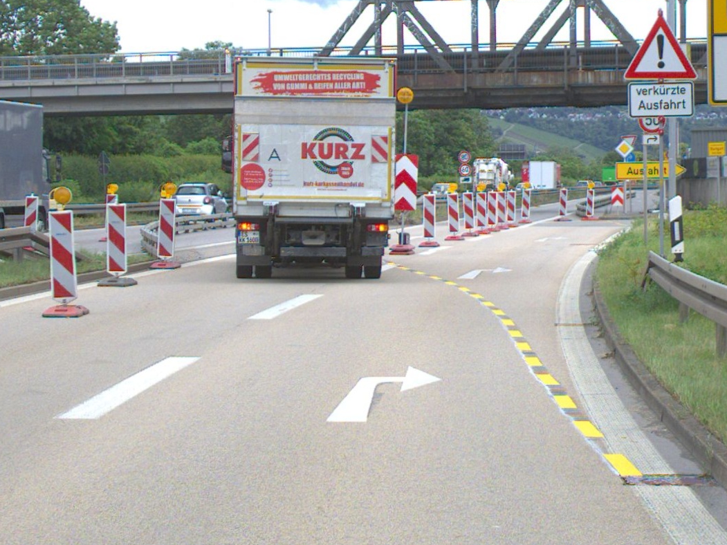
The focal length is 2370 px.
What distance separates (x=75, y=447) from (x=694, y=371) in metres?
5.21

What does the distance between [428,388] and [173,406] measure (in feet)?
8.22

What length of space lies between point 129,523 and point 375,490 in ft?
5.61

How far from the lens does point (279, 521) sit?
1137 cm

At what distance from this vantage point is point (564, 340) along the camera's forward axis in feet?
80.6

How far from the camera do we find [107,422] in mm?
15902

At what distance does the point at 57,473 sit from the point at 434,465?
2176mm

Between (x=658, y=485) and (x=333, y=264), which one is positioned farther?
(x=333, y=264)

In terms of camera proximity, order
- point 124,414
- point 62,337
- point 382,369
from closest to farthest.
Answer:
point 124,414 → point 382,369 → point 62,337

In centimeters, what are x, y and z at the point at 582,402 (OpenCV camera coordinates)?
(164, 96, 1775)

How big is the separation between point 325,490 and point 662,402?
5635mm

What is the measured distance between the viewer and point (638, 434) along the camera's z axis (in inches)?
607

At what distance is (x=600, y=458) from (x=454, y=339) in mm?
10628

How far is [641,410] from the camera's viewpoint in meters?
17.1

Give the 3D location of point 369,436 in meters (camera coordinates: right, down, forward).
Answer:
(0.04, 1.05, 15.23)

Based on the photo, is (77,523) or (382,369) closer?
(77,523)

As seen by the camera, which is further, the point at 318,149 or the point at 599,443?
the point at 318,149

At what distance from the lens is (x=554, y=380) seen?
1962cm

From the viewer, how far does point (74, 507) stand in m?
11.8

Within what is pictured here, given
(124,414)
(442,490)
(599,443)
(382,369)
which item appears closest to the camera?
(442,490)

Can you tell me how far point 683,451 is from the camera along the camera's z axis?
14.4 m

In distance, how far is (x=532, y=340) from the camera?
80.8 feet

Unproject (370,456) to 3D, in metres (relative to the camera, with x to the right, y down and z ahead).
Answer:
(0.04, 1.09, 14.18)
